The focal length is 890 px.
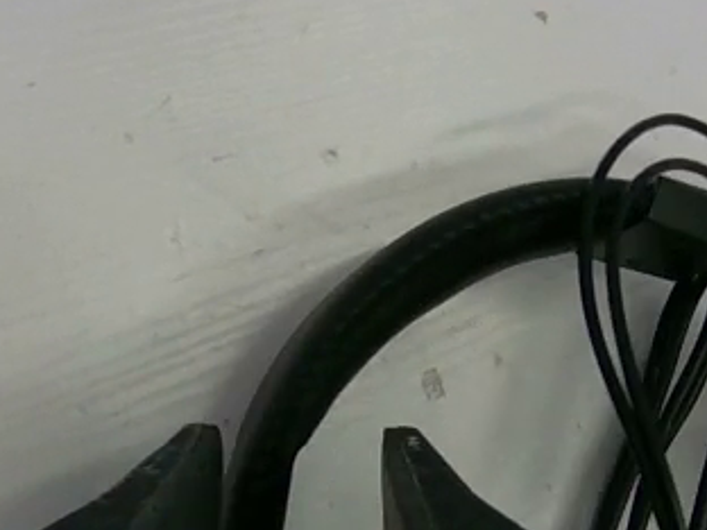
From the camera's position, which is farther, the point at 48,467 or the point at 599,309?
the point at 599,309

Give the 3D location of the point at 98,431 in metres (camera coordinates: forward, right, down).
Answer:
(0.174, -0.051, 0.033)

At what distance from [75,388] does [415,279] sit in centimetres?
7.1

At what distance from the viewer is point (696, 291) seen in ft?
0.610

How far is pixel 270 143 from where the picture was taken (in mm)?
196

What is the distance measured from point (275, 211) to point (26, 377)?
6.2cm

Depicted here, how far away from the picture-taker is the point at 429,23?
0.214m

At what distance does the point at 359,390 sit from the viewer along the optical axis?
18.5 cm

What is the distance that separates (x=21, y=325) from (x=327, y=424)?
2.53 inches

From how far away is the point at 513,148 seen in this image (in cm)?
21.5

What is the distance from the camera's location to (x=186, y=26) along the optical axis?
0.196 metres

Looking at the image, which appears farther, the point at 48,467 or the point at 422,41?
the point at 422,41

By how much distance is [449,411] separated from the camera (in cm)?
19.5

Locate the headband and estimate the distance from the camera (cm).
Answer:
[350, 284], 16.3 cm

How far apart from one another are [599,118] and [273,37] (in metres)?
0.083

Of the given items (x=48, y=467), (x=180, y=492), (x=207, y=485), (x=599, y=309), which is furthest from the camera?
(x=599, y=309)

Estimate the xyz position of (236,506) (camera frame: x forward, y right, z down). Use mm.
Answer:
(147, -20, 41)

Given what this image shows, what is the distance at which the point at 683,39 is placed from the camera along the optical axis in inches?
9.30
